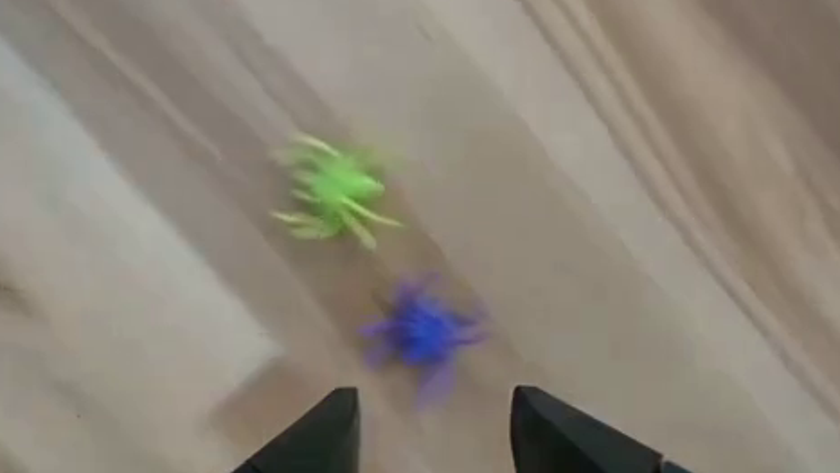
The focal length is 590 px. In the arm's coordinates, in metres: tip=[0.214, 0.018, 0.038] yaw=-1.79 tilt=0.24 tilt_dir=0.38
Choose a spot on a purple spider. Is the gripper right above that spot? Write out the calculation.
Purple spider: pixel (421, 330)
Going straight down, the gripper lands at: (451, 350)
Gap right in the image: about -0.008 m
Gap up in the image: about 0.007 m
Image right, in the arm's axes = (cos(yaw), sin(yaw)) = (cos(-1.79), sin(-1.79)) = (-0.217, -0.976)
Image up, in the arm's axes = (-sin(yaw), cos(yaw)) = (0.976, -0.217)
Move = gap right * image right + gap up * image up = -0.008 * (-0.217, -0.976) + 0.007 * (0.976, -0.217) = (0.009, 0.006) m
Goal = tip + move = (0.214, 0.018) + (0.009, 0.006) = (0.223, 0.024) m
Distance to move = sqrt(0.009^2 + 0.006^2) = 0.011 m
Lined up (within 0.02 m)? 0.011 < 0.02, so yes
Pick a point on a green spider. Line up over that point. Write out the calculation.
Green spider: pixel (333, 186)
Going straight down, the gripper lands at: (451, 350)
Gap right in the image: about -0.030 m
Gap up in the image: about 0.044 m
Image right, in the arm's axes = (cos(yaw), sin(yaw)) = (cos(-1.79), sin(-1.79)) = (-0.217, -0.976)
Image up, in the arm's axes = (-sin(yaw), cos(yaw)) = (0.976, -0.217)
Move = gap right * image right + gap up * image up = -0.030 * (-0.217, -0.976) + 0.044 * (0.976, -0.217) = (0.049, 0.020) m
Goal = tip + move = (0.214, 0.018) + (0.049, 0.020) = (0.263, 0.038) m
Distance to move = sqrt(0.049^2 + 0.020^2) = 0.053 m
Lined up before the move (within 0.02 m)? 0.053 >= 0.02, so no
